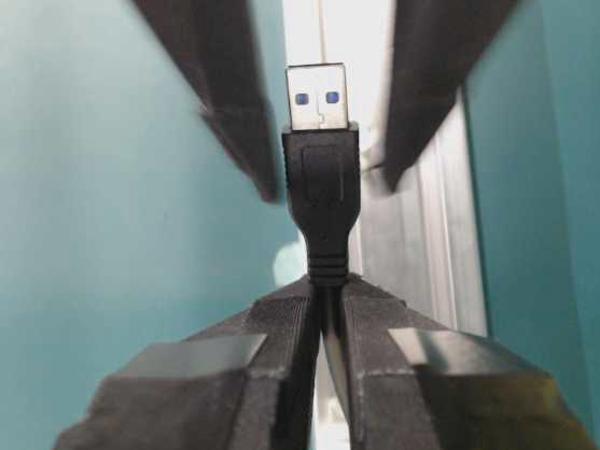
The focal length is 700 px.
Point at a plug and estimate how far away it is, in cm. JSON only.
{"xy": [321, 140], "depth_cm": 14.5}
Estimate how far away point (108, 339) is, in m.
0.251
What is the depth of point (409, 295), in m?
0.241
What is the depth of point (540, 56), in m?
0.276
